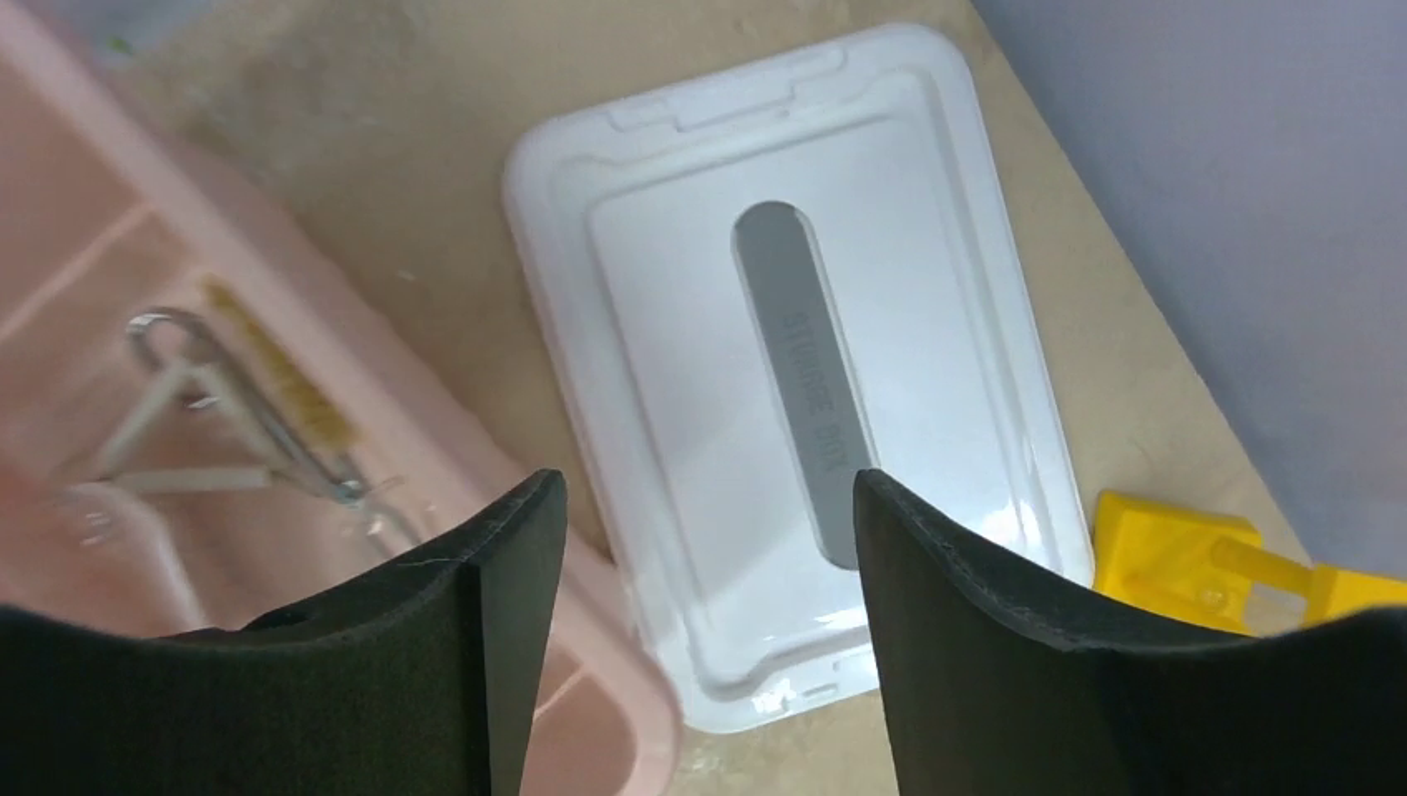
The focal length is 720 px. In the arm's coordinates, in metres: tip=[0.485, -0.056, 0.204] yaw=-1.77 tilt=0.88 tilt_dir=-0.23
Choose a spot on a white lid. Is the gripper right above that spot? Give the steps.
White lid: pixel (769, 372)
Spot straight below the gripper: (696, 435)
Gap right in the image ~ 0.034 m
Gap up in the image ~ 0.029 m
Image right, in the arm's axes = (cos(yaw), sin(yaw)) = (cos(-1.77), sin(-1.77)) = (-0.198, -0.980)
Image up, in the arm's axes = (-sin(yaw), cos(yaw)) = (0.980, -0.198)
Move = gap right * image right + gap up * image up = 0.034 * (-0.198, -0.980) + 0.029 * (0.980, -0.198) = (0.022, -0.039) m
New position = tip + move = (0.485, -0.056) + (0.022, -0.039) = (0.507, -0.095) m
Length of the move = sqrt(0.022**2 + (-0.039)**2) = 0.045 m
Lined up (within 0.02 m)? 0.045 >= 0.02, so no
